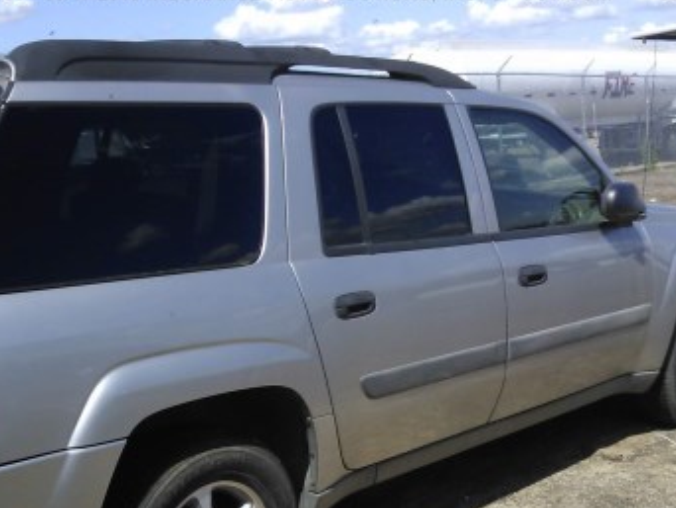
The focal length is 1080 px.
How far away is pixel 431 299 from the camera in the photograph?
4026 mm

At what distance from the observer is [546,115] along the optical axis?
199 inches

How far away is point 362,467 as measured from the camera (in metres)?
3.91

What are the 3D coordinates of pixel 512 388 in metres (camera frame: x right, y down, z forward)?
(0.73, 0.56, 4.51)

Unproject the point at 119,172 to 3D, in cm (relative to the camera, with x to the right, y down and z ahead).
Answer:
(-65, -24, 319)

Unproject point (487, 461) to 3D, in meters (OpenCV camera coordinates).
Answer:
(0.74, 1.03, 5.34)

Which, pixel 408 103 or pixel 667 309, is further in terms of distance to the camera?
pixel 667 309

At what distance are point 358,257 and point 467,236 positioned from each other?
2.19ft

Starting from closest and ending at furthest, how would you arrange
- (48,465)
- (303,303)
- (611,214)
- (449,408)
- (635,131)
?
1. (48,465)
2. (303,303)
3. (449,408)
4. (611,214)
5. (635,131)

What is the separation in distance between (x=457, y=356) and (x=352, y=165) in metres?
0.86

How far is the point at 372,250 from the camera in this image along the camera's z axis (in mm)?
3872

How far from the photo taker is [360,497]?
494 cm

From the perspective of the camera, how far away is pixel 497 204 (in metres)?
4.50

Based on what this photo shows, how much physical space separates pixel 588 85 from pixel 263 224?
1059 inches

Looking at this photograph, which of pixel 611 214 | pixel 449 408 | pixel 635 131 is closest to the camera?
pixel 449 408

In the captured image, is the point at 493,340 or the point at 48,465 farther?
the point at 493,340

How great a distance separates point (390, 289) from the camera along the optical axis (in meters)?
3.87

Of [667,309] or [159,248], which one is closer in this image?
[159,248]

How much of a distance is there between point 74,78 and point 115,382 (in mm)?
904

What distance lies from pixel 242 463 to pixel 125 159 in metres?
1.02

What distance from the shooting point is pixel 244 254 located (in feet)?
11.3

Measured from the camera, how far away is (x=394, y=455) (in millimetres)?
4043

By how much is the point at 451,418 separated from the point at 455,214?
80cm
